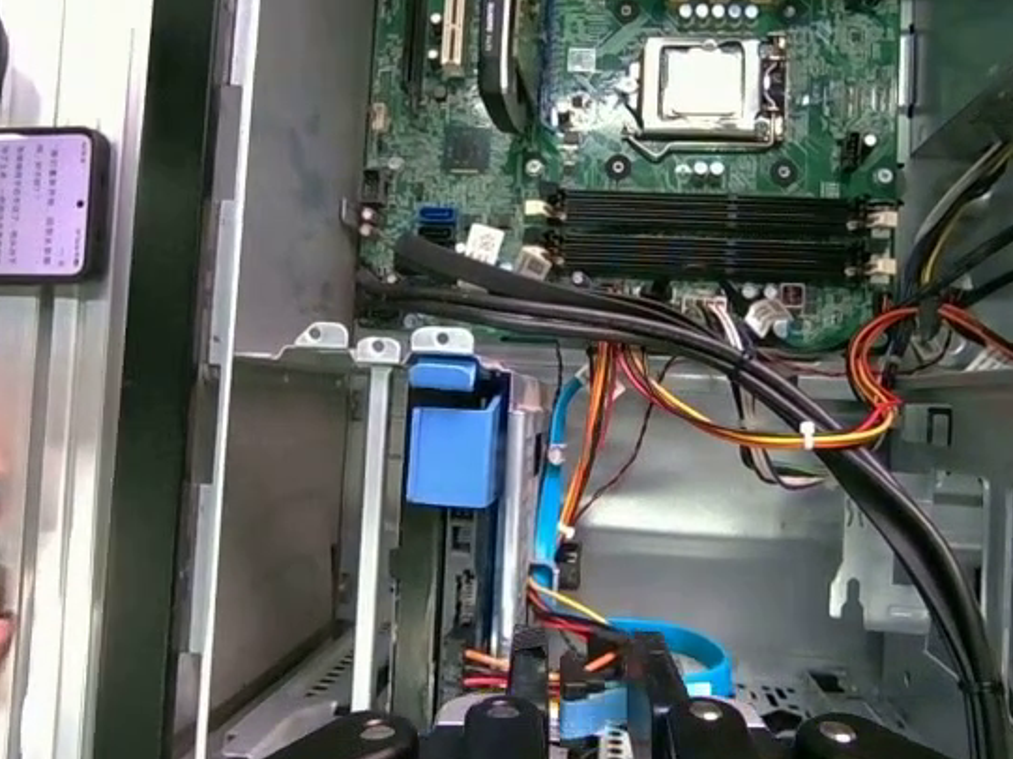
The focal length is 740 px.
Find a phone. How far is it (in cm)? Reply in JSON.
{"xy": [21, 201], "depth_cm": 37.4}
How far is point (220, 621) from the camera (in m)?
0.23
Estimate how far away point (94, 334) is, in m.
0.38
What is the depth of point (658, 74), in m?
0.34
